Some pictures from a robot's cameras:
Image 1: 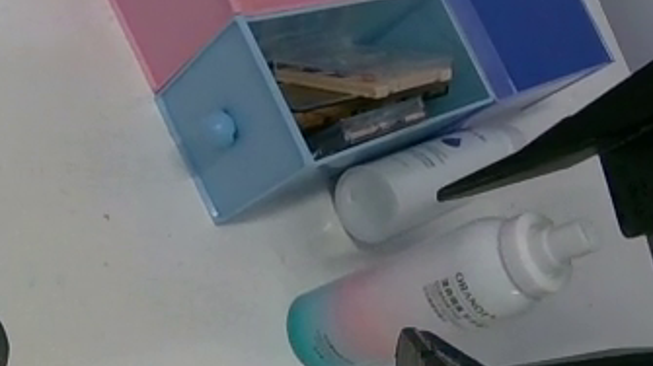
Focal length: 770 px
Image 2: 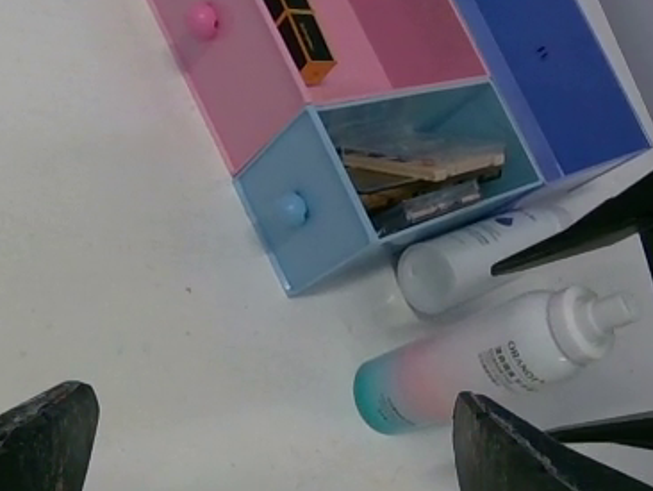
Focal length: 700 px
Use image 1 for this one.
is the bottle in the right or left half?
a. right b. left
a
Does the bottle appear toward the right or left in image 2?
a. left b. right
b
